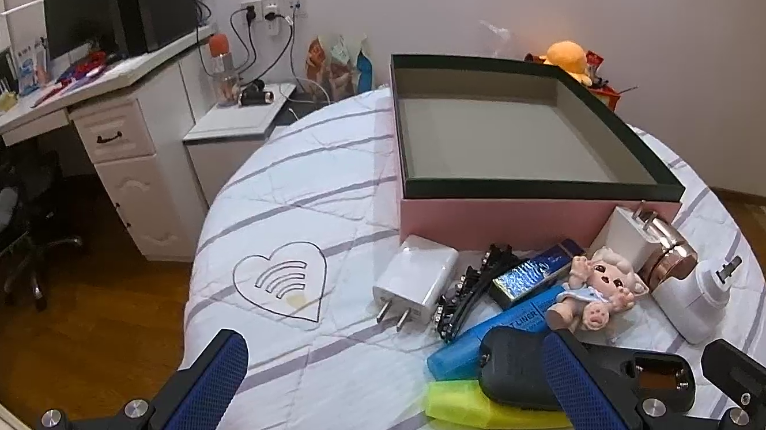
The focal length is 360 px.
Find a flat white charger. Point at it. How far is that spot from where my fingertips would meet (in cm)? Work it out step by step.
Where the fingertips would meet: pixel (391, 322), depth ~ 13.1 cm
Flat white charger: pixel (415, 286), depth ~ 20.4 cm
Forward = object depth - fingertip depth = 20.4 - 13.1 = 7.3 cm
Right of the fingertips ~ 1.4 cm
Down from the fingertips ~ -0.2 cm
Straight-line distance = sqrt(forward**2 + right**2 + down**2) = sqrt(7.3**2 + 1.4**2 + (-0.2)**2) = 7.4 cm
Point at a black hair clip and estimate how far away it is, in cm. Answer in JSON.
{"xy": [465, 300], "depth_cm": 20.0}
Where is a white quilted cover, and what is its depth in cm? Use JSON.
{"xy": [295, 358], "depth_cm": 18.5}
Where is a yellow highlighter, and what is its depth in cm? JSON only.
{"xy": [475, 406], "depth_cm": 15.2}
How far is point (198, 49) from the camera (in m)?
0.986
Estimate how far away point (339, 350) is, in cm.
19.0
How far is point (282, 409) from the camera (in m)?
0.163
